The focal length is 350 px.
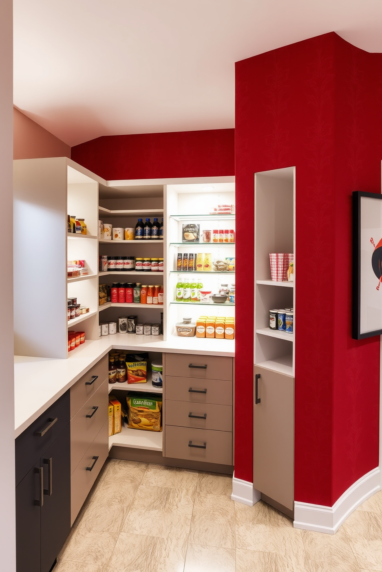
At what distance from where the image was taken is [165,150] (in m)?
3.15

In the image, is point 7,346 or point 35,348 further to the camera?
point 35,348

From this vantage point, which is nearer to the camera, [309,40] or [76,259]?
[309,40]

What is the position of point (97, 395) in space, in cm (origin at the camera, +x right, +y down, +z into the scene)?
(-62, 72, 233)

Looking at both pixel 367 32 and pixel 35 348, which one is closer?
pixel 367 32

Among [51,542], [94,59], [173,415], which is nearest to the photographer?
[51,542]

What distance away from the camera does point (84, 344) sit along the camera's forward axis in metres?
2.67

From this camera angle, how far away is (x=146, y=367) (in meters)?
2.88

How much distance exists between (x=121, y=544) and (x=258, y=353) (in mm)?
1287

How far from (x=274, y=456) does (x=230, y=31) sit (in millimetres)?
2396

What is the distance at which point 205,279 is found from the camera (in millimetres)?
3051

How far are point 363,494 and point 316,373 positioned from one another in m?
0.95

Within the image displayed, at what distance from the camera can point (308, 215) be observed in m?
1.90

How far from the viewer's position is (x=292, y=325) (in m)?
2.04

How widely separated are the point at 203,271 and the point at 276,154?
3.66ft

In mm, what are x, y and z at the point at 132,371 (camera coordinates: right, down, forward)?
(-469, 689, 2822)

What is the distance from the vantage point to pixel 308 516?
1.98 m

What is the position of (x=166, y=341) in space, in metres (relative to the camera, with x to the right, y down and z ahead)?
(-0.19, 0.43, 2.72)

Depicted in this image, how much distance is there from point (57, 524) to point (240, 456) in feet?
3.62

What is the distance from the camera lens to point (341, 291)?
195 centimetres

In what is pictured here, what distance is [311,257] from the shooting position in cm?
191

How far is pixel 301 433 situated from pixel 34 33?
2.59 meters

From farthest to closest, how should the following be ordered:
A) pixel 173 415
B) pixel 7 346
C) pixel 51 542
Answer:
pixel 173 415 > pixel 51 542 > pixel 7 346
